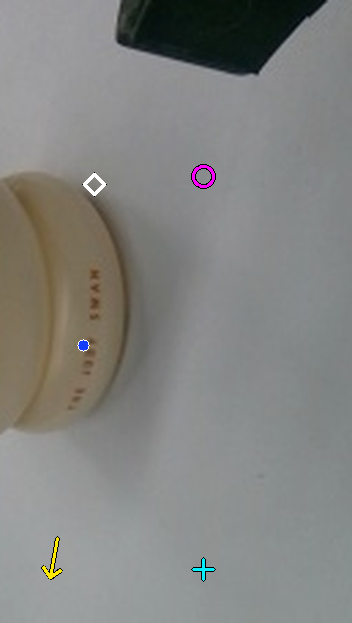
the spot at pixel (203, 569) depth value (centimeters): 19
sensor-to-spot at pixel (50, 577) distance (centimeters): 27
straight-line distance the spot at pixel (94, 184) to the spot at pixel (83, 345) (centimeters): 6
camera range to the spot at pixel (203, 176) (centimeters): 19
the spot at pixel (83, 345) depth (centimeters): 21
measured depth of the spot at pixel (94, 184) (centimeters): 23
